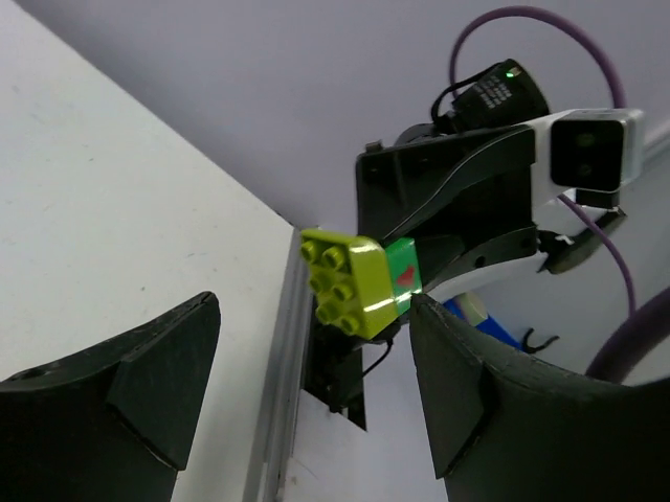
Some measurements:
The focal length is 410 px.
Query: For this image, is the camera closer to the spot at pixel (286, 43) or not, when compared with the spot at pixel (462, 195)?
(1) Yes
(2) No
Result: (2)
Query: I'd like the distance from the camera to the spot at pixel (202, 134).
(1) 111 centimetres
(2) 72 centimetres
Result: (2)
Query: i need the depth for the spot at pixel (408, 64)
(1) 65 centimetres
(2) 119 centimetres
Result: (1)
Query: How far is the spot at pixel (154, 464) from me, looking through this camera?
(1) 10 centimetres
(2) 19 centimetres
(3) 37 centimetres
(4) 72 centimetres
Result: (1)
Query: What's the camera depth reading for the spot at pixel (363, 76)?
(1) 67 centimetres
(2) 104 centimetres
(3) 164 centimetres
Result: (1)
